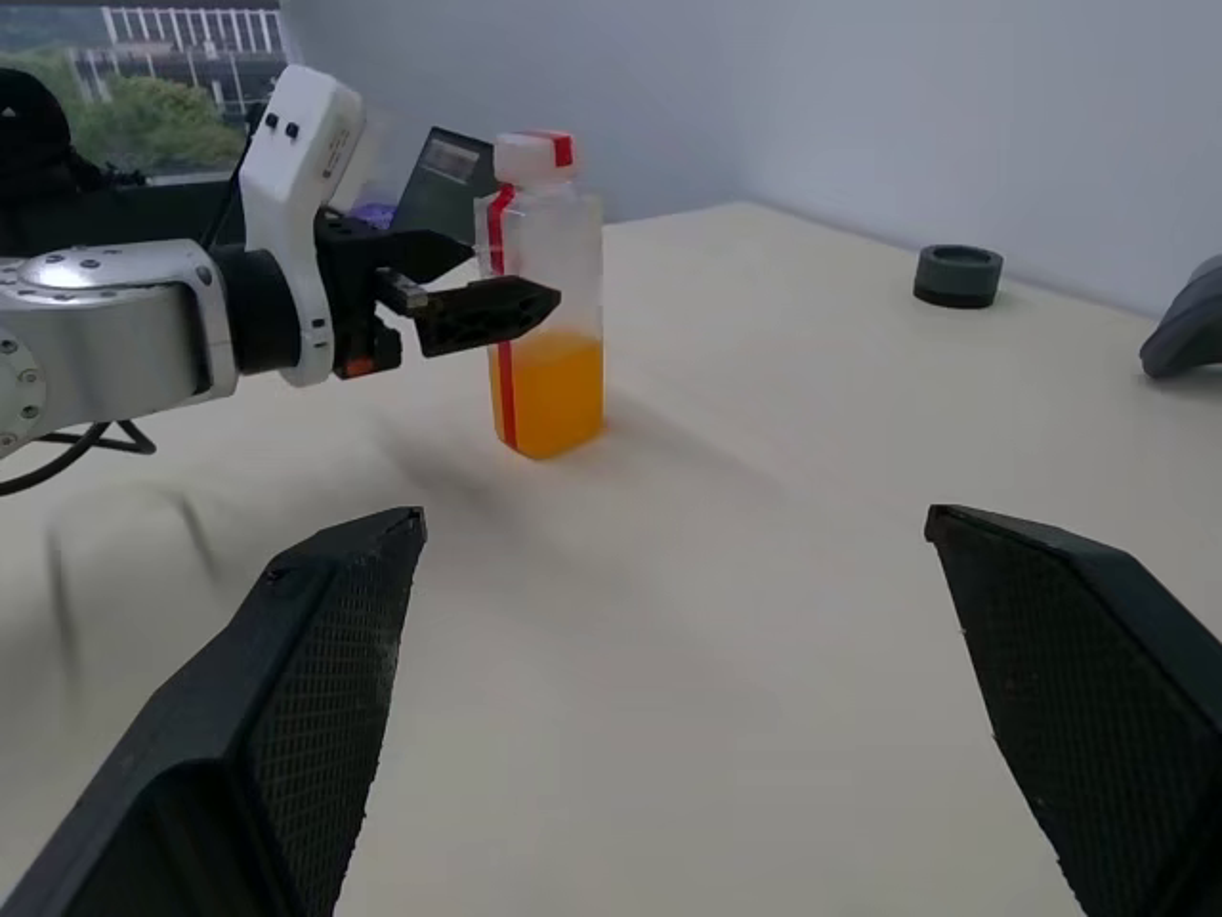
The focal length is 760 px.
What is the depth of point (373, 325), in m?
0.320
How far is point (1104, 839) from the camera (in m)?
0.068
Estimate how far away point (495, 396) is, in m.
0.392
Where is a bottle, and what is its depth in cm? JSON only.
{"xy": [554, 394], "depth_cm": 38.6}
